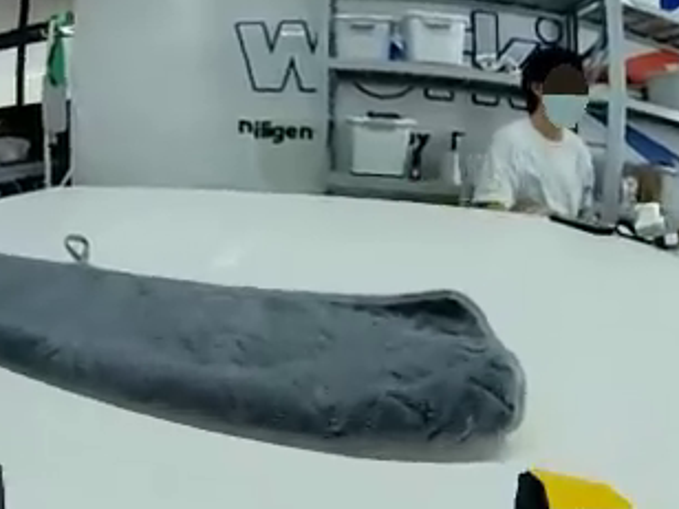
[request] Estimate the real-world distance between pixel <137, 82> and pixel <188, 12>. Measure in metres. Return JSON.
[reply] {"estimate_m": 0.54}
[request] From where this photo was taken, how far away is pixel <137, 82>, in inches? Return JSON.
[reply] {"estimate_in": 98}
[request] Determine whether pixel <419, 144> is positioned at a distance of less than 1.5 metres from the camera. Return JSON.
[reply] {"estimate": false}
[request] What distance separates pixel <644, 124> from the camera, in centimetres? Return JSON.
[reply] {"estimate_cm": 252}
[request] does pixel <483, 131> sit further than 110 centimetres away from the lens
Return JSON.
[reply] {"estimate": true}
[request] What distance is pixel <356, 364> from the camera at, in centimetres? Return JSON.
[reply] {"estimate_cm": 29}
